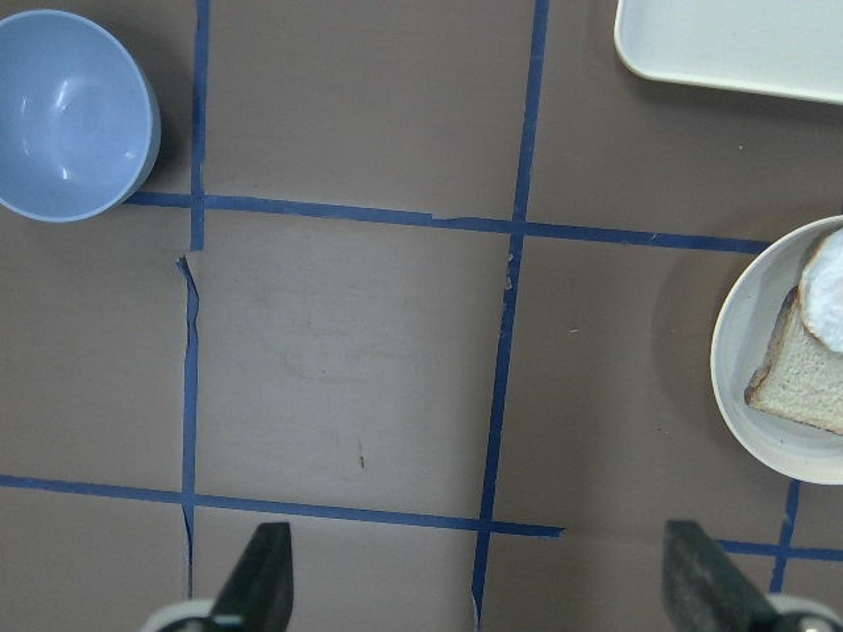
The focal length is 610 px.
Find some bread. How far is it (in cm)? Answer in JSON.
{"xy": [797, 385], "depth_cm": 44.8}
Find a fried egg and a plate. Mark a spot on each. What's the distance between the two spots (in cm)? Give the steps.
Fried egg: at (821, 283), depth: about 43.1 cm
Plate: at (806, 453), depth: about 46.7 cm
Offset across the image: about 12.9 cm
Depth offset = 46.7 - 43.1 = 3.6 cm
Distance = sqrt(offset across the image^2 + depth offset^2) = sqrt(12.9^2 + 3.6^2) = 13.4 cm
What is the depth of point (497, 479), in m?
0.483
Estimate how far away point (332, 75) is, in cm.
43.9
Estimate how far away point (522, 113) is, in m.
0.440
